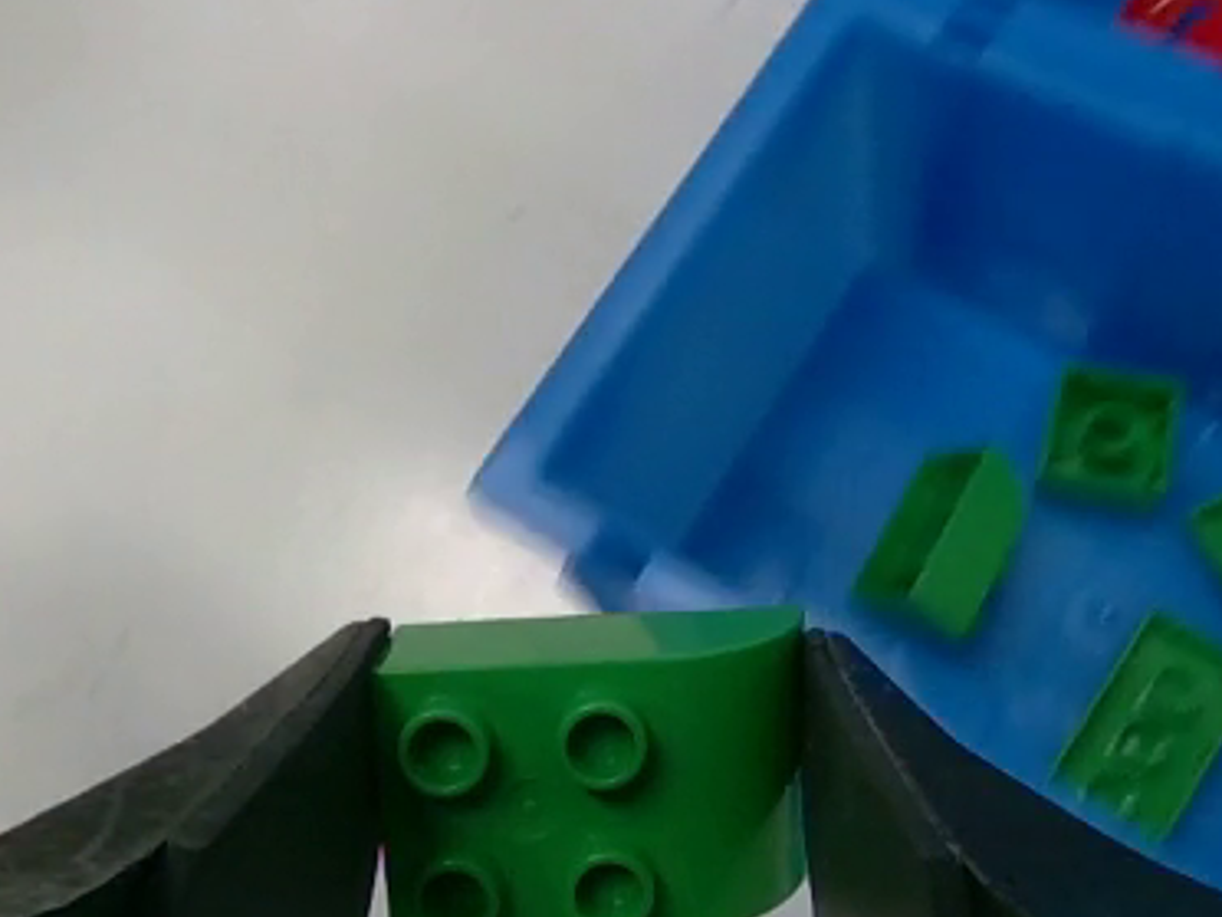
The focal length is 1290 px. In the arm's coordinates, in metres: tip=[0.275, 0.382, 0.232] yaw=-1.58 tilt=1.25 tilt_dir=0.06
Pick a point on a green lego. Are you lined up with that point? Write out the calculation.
Green lego: at (589, 770)
Spot straight below the gripper: (592, 662)
Error right in the picture ≈ 0.004 m
Error up in the picture ≈ -0.016 m
Picture right, in the arm's axes = (cos(yaw), sin(yaw)) = (cos(-1.58), sin(-1.58)) = (-0.009, -1.000)
Picture up, in the arm's axes = (-sin(yaw), cos(yaw)) = (1.000, -0.009)
Move = error right × picture right + error up × picture up = 0.004 × (-0.009, -1.000) + (-0.016) × (1.000, -0.009) = (-0.016, -0.004) m
Goal = tip + move = (0.275, 0.382) + (-0.016, -0.004) = (0.259, 0.378) m
Distance to move = √((-0.016)² + (-0.004)²) = 0.016 m
Lined up (within 0.02 m)? 0.016 < 0.02, so yes
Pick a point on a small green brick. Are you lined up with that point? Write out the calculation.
Small green brick: at (1115, 415)
Spot straight below the gripper: (592, 662)
Error right in the picture ≈ 0.095 m
Error up in the picture ≈ 0.110 m
Picture right, in the arm's axes = (cos(yaw), sin(yaw)) = (cos(-1.58), sin(-1.58)) = (-0.009, -1.000)
Picture up, in the arm's axes = (-sin(yaw), cos(yaw)) = (1.000, -0.009)
Move = error right × picture right + error up × picture up = 0.095 × (-0.009, -1.000) + 0.110 × (1.000, -0.009) = (0.109, -0.096) m
Goal = tip + move = (0.275, 0.382) + (0.109, -0.096) = (0.384, 0.286) m
Distance to move = √(0.109² + (-0.096)²) = 0.145 m
Lined up (within 0.02 m)? 0.145 ≥ 0.02, so no
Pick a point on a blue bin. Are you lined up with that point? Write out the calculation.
Blue bin: at (967, 192)
Spot straight below the gripper: (592, 662)
Error right in the picture ≈ 0.060 m
Error up in the picture ≈ 0.156 m
Picture right, in the arm's axes = (cos(yaw), sin(yaw)) = (cos(-1.58), sin(-1.58)) = (-0.009, -1.000)
Picture up, in the arm's axes = (-sin(yaw), cos(yaw)) = (1.000, -0.009)
Move = error right × picture right + error up × picture up = 0.060 × (-0.009, -1.000) + 0.156 × (1.000, -0.009) = (0.155, -0.061) m
Goal = tip + move = (0.275, 0.382) + (0.155, -0.061) = (0.430, 0.321) m
Distance to move = √(0.155² + (-0.061)²) = 0.167 m
Lined up (within 0.02 m)? 0.167 ≥ 0.02, so no
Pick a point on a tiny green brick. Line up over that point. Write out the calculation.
Tiny green brick: at (1174, 701)
Spot straight below the gripper: (592, 662)
Error right in the picture ≈ 0.103 m
Error up in the picture ≈ 0.035 m (as if seen from straight overhead; perspective puts the point's pixel below the landing spot)
Picture right, in the arm's axes = (cos(yaw), sin(yaw)) = (cos(-1.58), sin(-1.58)) = (-0.009, -1.000)
Picture up, in the arm's axes = (-sin(yaw), cos(yaw)) = (1.000, -0.009)
Move = error right × picture right + error up × picture up = 0.103 × (-0.009, -1.000) + 0.035 × (1.000, -0.009) = (0.034, -0.103) m
Goal = tip + move = (0.275, 0.382) + (0.034, -0.103) = (0.309, 0.279) m
Distance to move = √(0.034² + (-0.103)²) = 0.108 m
Lined up to begin with (within 0.02 m)? 0.108 ≥ 0.02, so no
